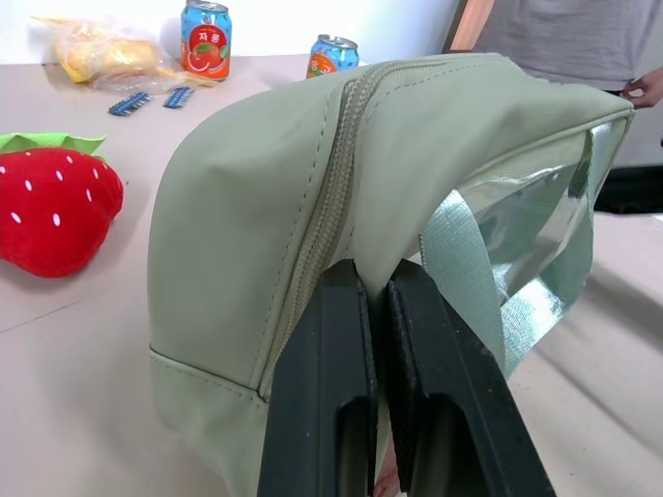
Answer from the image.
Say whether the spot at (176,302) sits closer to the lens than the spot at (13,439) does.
Yes
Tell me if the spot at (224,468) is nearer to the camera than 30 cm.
Yes
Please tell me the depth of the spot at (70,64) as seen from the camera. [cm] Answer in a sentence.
The distance from the camera to the spot at (70,64) is 42.5 cm.
